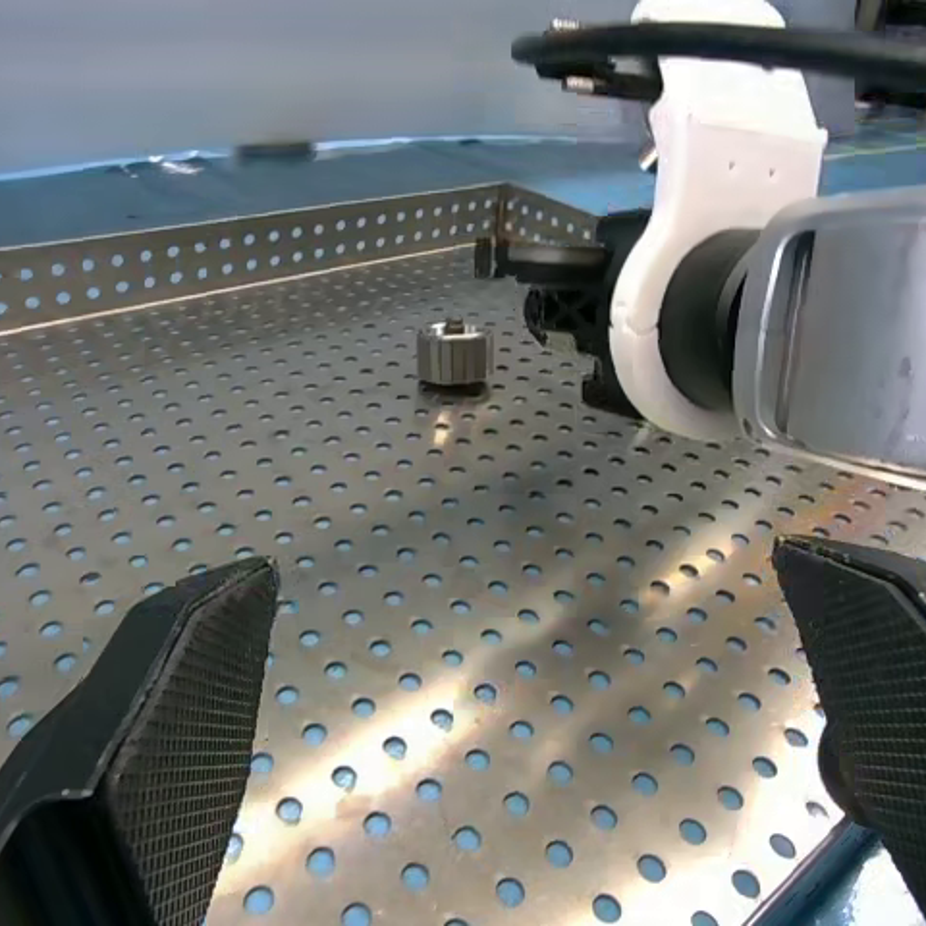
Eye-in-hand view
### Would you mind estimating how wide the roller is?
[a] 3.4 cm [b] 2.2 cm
[a] 3.4 cm

